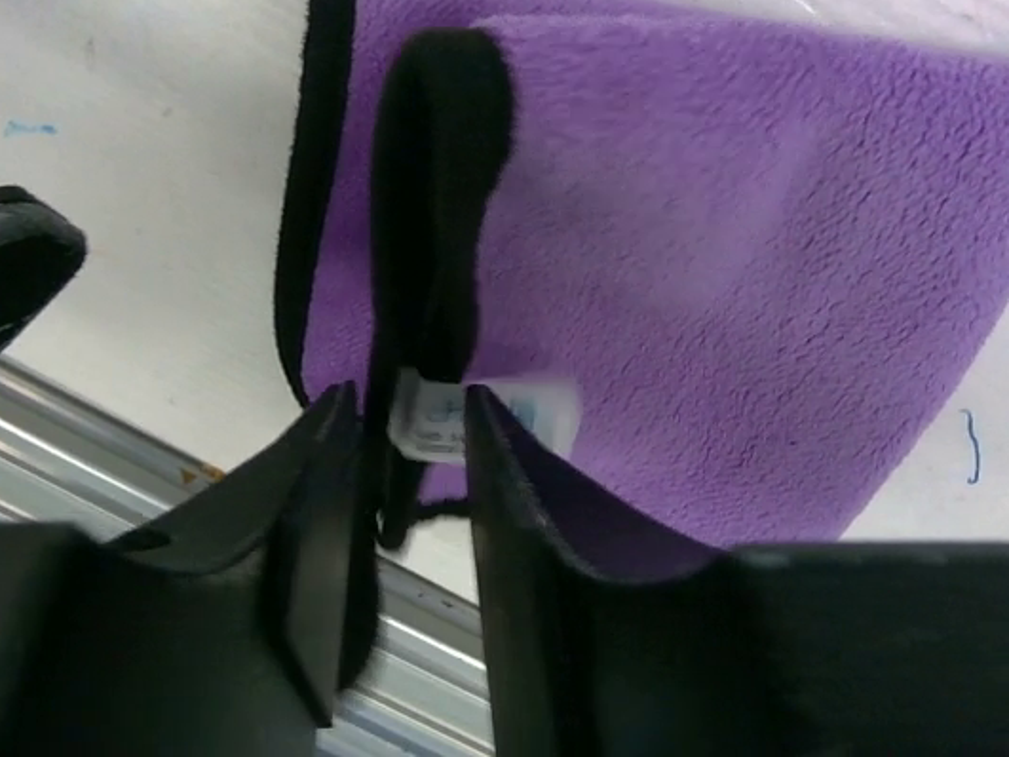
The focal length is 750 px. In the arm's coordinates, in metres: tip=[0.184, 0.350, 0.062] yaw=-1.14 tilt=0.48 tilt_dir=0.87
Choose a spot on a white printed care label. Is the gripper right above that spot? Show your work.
White printed care label: at (428, 409)
Spot straight below the gripper: (430, 352)
Offset right in the picture ≈ 0.001 m
Offset up in the picture ≈ -0.013 m
Picture right, in the arm's axes = (cos(yaw), sin(yaw)) = (cos(-1.14), sin(-1.14)) = (0.418, -0.909)
Picture up, in the arm's axes = (-sin(yaw), cos(yaw)) = (0.909, 0.418)
Move = offset right × picture right + offset up × picture up = 0.001 × (0.418, -0.909) + (-0.013) × (0.909, 0.418) = (-0.011, -0.006) m
Goal = tip + move = (0.184, 0.350) + (-0.011, -0.006) = (0.173, 0.344) m
Distance to move = √((-0.011)² + (-0.006)²) = 0.013 m
Lined up (within 0.02 m)? 0.013 < 0.02, so yes
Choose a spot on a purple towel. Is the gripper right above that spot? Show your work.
Purple towel: at (745, 229)
Spot straight below the gripper: (430, 352)
Offset right in the picture ≈ 0.064 m
Offset up in the picture ≈ 0.029 m
Picture right, in the arm's axes = (cos(yaw), sin(yaw)) = (cos(-1.14), sin(-1.14)) = (0.418, -0.909)
Picture up, in the arm's axes = (-sin(yaw), cos(yaw)) = (0.909, 0.418)
Move = offset right × picture right + offset up × picture up = 0.064 × (0.418, -0.909) + 0.029 × (0.909, 0.418) = (0.053, -0.046) m
Goal = tip + move = (0.184, 0.350) + (0.053, -0.046) = (0.237, 0.304) m
Distance to move = √(0.053² + (-0.046)²) = 0.070 m
Lined up (within 0.02 m)? 0.070 ≥ 0.02, so no
